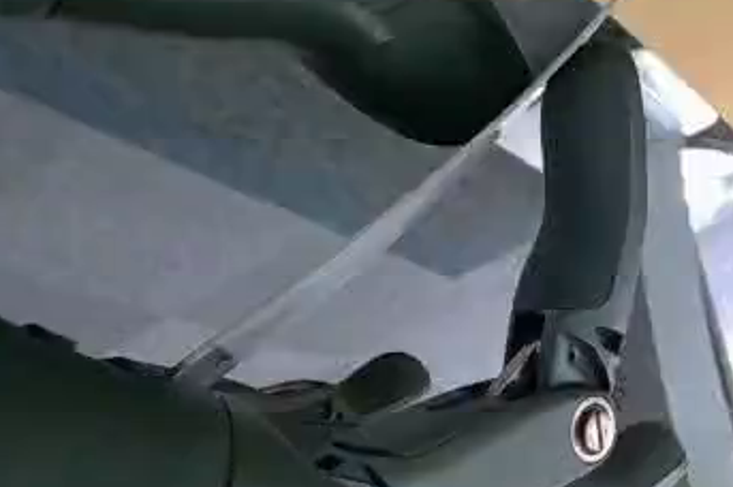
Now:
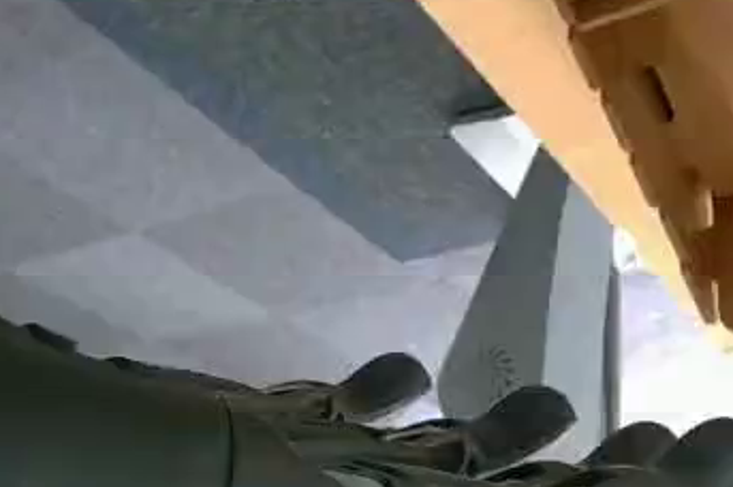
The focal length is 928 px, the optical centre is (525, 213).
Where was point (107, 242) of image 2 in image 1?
[146, 334]
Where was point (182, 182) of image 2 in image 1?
[208, 255]
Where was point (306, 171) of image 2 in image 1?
[336, 212]
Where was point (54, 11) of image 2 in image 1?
[25, 112]
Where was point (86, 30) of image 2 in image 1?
[65, 123]
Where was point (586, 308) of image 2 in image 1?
[681, 287]
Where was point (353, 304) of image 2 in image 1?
[414, 332]
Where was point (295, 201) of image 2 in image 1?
[332, 245]
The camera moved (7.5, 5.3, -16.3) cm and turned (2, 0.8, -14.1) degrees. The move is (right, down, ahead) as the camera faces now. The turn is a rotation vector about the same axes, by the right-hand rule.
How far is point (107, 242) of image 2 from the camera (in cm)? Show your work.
In image 1: (146, 334)
Lens distortion: small
Corrected for the turn = (146, 334) rotated by (-2, -0.8, 14.1) degrees = (107, 269)
Shift in y = 269 - 242 = 27 px
Pixels from centre = 269 - 213 = 56 px
Depth = (focal length * move down - pixels from centre * move ahead) / shift = (928 * 5.3 - 56 * (-16.3)) / 27 = (4918.4 - (-912.8)) / 27 = 5831.2 / 27 = 216.0 cm
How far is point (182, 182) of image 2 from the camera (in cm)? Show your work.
In image 1: (208, 255)
Lens distortion: small
Corrected for the turn = (208, 255) rotated by (-2, -0.8, 14.1) degrees = (189, 207)
Shift in y = 207 - 182 = 25 px
Pixels from centre = 207 - 213 = -6 px
Depth = (focal length * move down - pixels from centre * move ahead) / shift = (928 * 5.3 - (-6) * (-16.3)) / 25 = (4918.4 - 97.8) / 25 = 4820.6 / 25 = 192.8 cm
